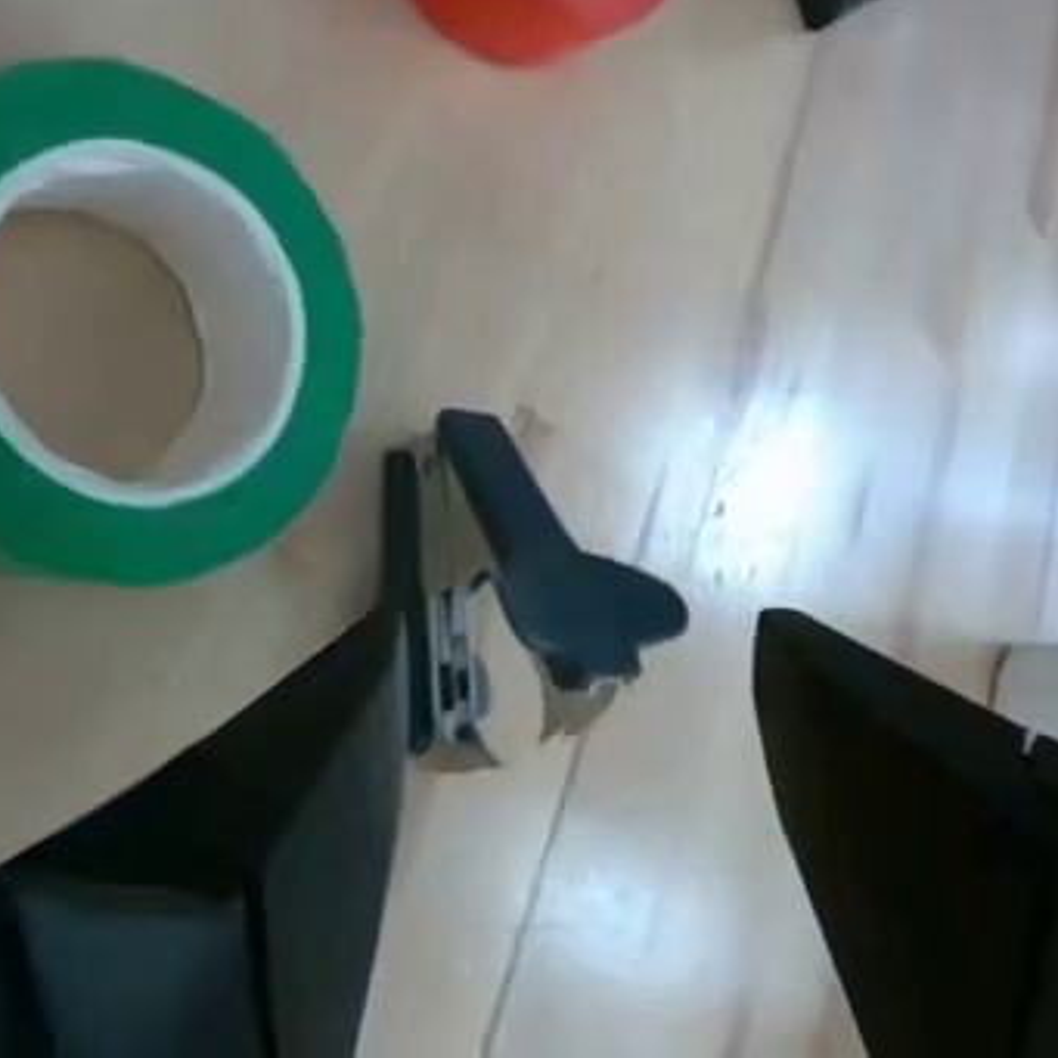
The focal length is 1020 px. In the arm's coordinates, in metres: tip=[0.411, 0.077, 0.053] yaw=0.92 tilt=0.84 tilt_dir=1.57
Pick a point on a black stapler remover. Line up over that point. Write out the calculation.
Black stapler remover: pixel (507, 584)
Where the gripper would land: (302, 648)
Error right in the picture ~ 0.013 m
Error up in the picture ~ 0.010 m
Picture right, in the arm's axes = (cos(yaw), sin(yaw)) = (cos(0.92), sin(0.92)) = (0.606, 0.796)
Picture up, in the arm's axes = (-sin(yaw), cos(yaw)) = (-0.796, 0.606)
Move = error right * picture right + error up * picture up = 0.013 * (0.606, 0.796) + 0.010 * (-0.796, 0.606) = (0.000, 0.016) m
Target = tip + move = (0.411, 0.077) + (0.000, 0.016) = (0.411, 0.093) m
Distance to move = sqrt(0.000**2 + 0.016**2) = 0.016 m
Lined up before the move (within 0.02 m)? 0.016 < 0.02, so yes
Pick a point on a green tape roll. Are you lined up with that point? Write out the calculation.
Green tape roll: pixel (82, 314)
Where the gripper would land: (302, 648)
Error right in the picture ~ -0.037 m
Error up in the picture ~ 0.045 m
Picture right, in the arm's axes = (cos(yaw), sin(yaw)) = (cos(0.92), sin(0.92)) = (0.606, 0.796)
Picture up, in the arm's axes = (-sin(yaw), cos(yaw)) = (-0.796, 0.606)
Move = error right * picture right + error up * picture up = -0.037 * (0.606, 0.796) + 0.045 * (-0.796, 0.606) = (-0.058, -0.002) m
Target = tip + move = (0.411, 0.077) + (-0.058, -0.002) = (0.353, 0.075) m
Distance to move = sqrt((-0.058)**2 + (-0.002)**2) = 0.058 m
Lined up (within 0.02 m)? 0.058 >= 0.02, so no
